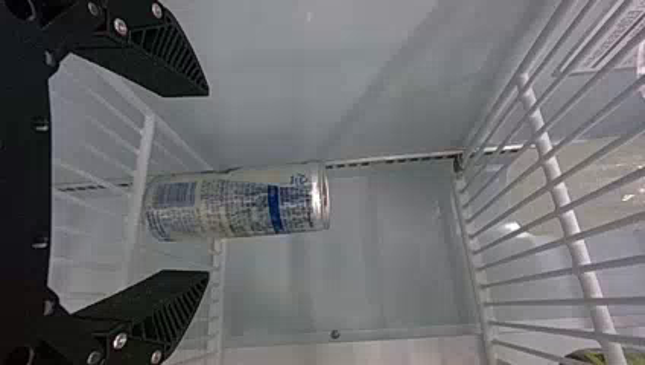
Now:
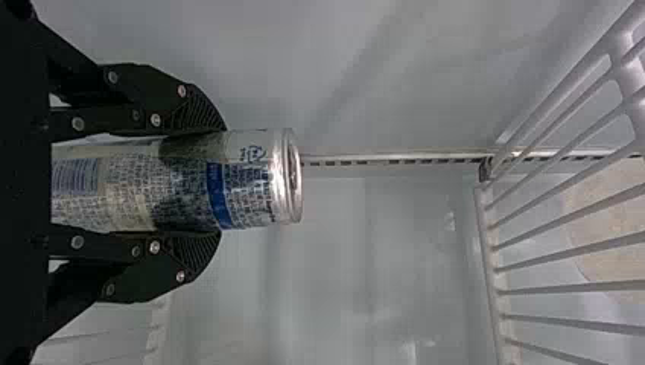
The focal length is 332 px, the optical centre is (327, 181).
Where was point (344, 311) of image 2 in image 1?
[359, 279]
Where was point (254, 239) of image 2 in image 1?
hidden
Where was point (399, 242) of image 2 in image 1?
[397, 224]
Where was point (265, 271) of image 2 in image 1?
[294, 254]
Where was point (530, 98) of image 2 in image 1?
[481, 110]
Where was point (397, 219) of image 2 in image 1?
[395, 206]
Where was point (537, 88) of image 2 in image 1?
[485, 104]
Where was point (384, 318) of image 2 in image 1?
[390, 282]
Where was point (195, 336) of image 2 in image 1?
[243, 308]
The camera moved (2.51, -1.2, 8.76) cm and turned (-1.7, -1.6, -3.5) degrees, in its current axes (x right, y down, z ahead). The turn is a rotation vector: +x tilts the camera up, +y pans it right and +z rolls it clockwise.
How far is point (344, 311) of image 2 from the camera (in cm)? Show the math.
In image 1: (359, 279)
Lens distortion: small
Corrected for the turn = (359, 279) rotated by (1.7, 1.6, 3.5) degrees = (362, 271)
Shift in y = 271 - 311 = -40 px
Pixels from centre = 271 - 181 = 90 px
Depth = (focal length * move down - pixels from centre * move ahead) / shift = (332 * (-1.2) - 90 * 8.76) / (-40) = (-398.4 - 788.4) / (-40) = -1186.8 / (-40) = 29.7 cm
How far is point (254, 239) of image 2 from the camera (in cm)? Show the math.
In image 1: hidden, so can't triangulate
Depth ~ 31.9 cm
